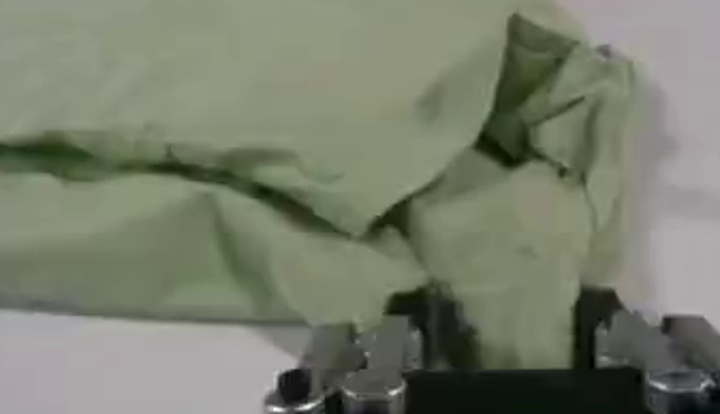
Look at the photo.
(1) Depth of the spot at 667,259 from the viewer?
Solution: 254 mm
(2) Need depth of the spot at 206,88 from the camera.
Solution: 337 mm
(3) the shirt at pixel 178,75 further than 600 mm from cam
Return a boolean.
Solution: false
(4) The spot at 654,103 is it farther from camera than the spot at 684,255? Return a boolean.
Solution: true
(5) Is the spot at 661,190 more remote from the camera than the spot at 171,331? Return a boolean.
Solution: true
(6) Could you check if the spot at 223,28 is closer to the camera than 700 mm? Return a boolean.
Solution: true
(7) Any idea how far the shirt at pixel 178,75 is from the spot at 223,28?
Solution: 66 mm
